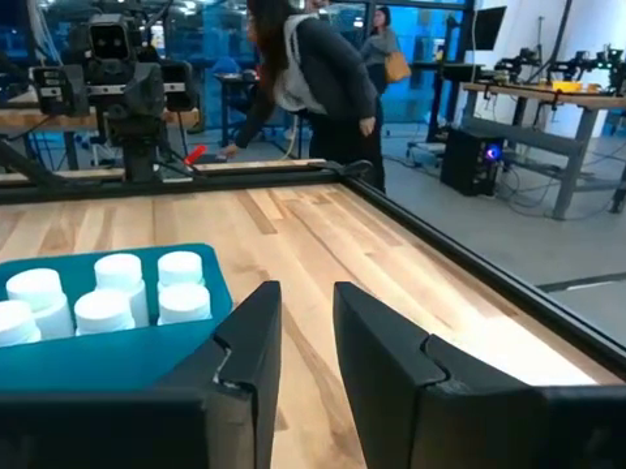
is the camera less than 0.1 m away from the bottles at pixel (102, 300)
no
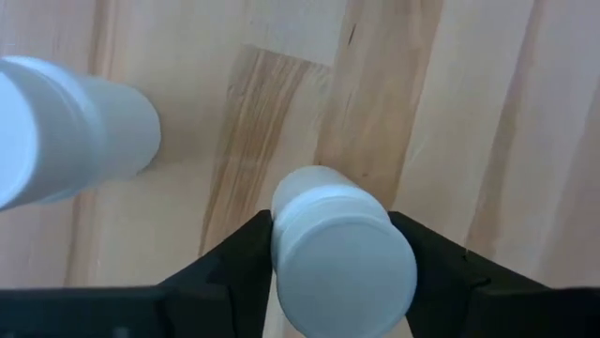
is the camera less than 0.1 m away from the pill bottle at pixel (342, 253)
yes
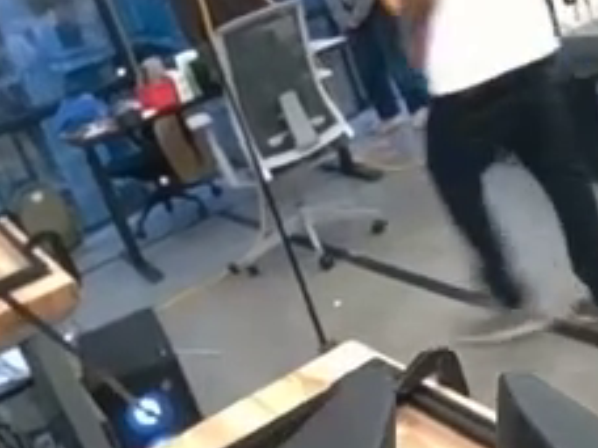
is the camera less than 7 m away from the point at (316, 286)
yes
